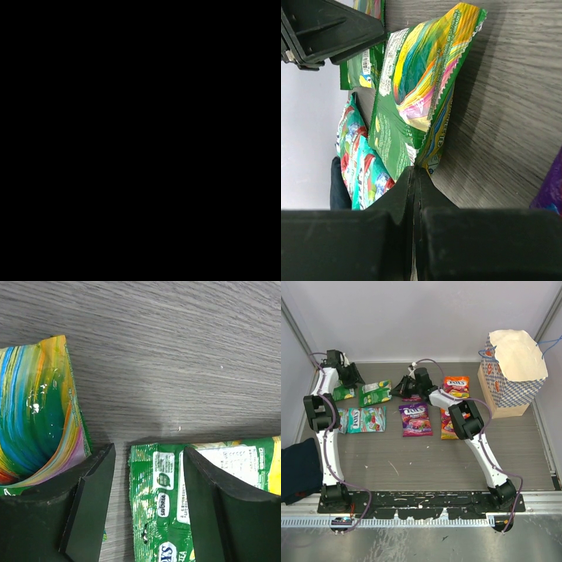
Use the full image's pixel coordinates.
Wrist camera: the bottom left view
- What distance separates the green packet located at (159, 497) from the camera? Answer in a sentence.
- The camera is separated from the green packet located at (159, 497) by 15.5 cm.
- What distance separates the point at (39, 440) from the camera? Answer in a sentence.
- The camera is separated from the point at (39, 440) by 10.5 cm.
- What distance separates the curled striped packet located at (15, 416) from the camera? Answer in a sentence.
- The camera is separated from the curled striped packet located at (15, 416) by 9.9 cm.
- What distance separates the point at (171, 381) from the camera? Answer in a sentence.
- The camera is separated from the point at (171, 381) by 15.1 cm.
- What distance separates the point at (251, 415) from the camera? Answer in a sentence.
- The camera is separated from the point at (251, 415) by 19.4 cm.
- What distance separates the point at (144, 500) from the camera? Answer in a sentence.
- The camera is separated from the point at (144, 500) by 15.5 cm.
